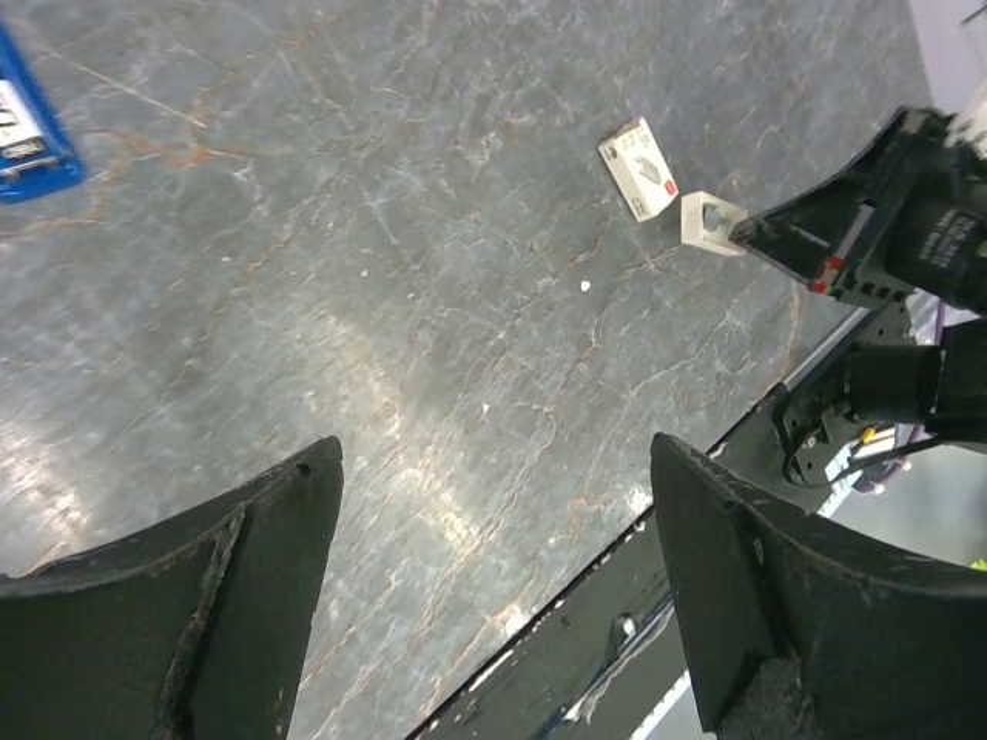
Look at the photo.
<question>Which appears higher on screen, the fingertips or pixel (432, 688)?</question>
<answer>the fingertips</answer>
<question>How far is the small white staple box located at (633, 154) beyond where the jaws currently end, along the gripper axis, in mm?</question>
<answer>252 mm</answer>
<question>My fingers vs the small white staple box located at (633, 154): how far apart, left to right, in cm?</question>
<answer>8 cm right</answer>
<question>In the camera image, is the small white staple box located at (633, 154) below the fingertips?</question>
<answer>no</answer>
